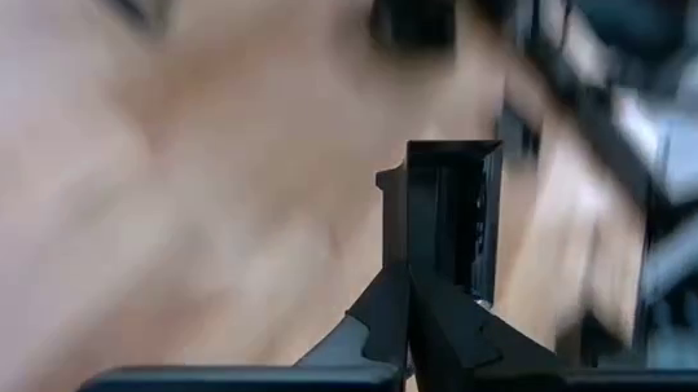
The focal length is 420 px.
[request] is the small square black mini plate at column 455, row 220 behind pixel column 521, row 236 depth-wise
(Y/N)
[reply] N
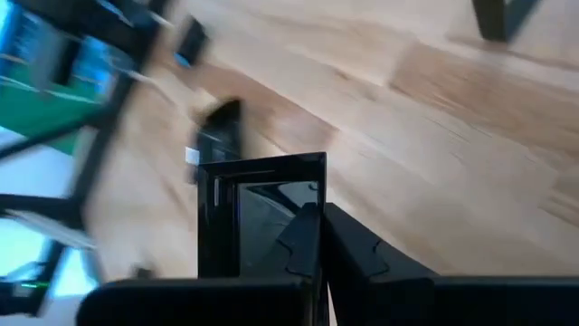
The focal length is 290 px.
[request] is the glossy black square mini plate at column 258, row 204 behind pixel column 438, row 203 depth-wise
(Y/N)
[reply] N
